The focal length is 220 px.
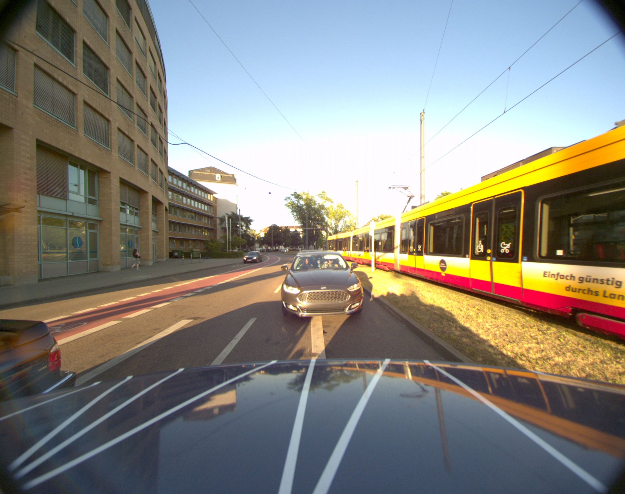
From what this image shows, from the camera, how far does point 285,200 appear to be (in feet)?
222

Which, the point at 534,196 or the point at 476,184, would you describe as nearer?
the point at 534,196

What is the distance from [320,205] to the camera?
68.8 meters

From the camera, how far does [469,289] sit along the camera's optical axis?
615 centimetres

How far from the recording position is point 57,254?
12.0 meters

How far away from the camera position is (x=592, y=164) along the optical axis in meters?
3.43

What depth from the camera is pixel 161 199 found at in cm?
2443

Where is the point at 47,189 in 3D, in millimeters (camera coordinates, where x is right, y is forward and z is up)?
(-13755, 11356, 3081)

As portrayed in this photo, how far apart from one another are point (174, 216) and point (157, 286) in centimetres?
3716

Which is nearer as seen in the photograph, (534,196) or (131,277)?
(534,196)

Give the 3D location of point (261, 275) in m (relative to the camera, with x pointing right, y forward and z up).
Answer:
(-3.45, 14.43, -1.70)

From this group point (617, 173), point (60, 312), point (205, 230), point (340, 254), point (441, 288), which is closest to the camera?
point (617, 173)

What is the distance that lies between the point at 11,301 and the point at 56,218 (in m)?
6.51

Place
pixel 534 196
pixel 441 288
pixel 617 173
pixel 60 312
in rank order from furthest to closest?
1. pixel 441 288
2. pixel 60 312
3. pixel 534 196
4. pixel 617 173

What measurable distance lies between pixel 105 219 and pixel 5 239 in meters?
5.68

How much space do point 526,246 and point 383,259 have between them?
359 inches

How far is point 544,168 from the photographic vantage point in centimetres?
417

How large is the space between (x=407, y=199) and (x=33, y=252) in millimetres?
18855

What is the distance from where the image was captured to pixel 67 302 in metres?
7.85

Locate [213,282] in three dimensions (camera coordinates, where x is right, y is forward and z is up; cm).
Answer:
(-545, 1194, -178)

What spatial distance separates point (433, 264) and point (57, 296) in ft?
46.5

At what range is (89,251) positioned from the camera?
1410 cm

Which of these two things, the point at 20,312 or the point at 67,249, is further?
the point at 67,249
